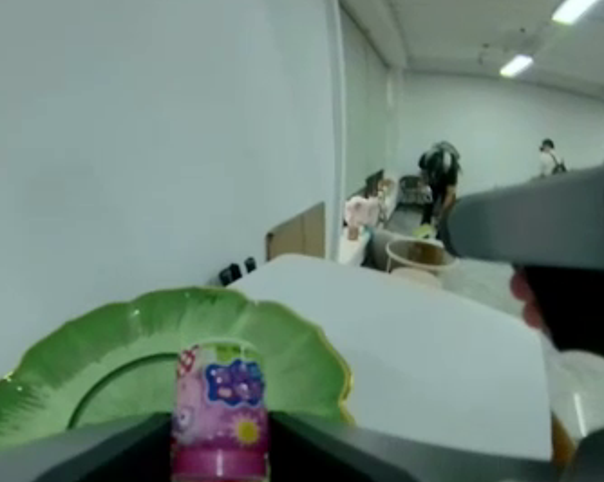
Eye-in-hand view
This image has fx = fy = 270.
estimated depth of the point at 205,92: 65 centimetres
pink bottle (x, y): 219,425
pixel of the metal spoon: not in the image
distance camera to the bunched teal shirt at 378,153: no bunched teal shirt in this image
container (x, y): 105,372
